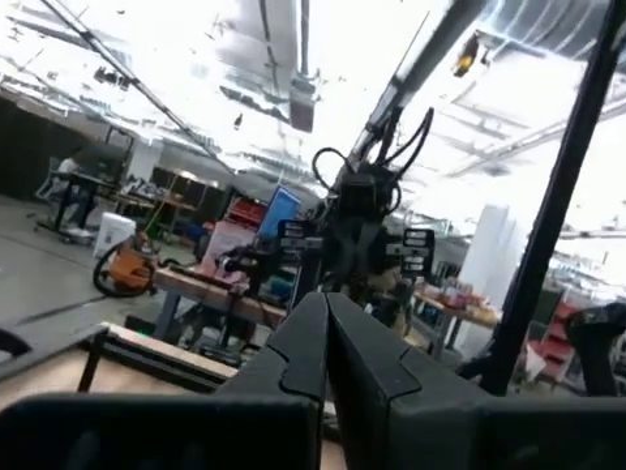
Need to know the nearer one: the spot at pixel column 240, row 266 or the spot at pixel column 31, row 127.
1) the spot at pixel column 240, row 266
2) the spot at pixel column 31, row 127
1

At what distance from the camera does the spot at pixel column 488, row 281 appear?
1) 219 cm
2) 486 cm
3) 327 cm
2

Report the depth value at the spot at pixel column 194, row 205.
1) 325 cm
2) 555 cm
2

Based on this photo, what's the distance between the spot at pixel column 31, row 127 and the spot at pixel column 488, row 281?
1) 1328 cm
2) 620 cm
2

Distance of the spot at pixel column 204, row 145 from the lens?
1) 368 cm
2) 568 cm
3) 875 cm
4) 239 cm
2

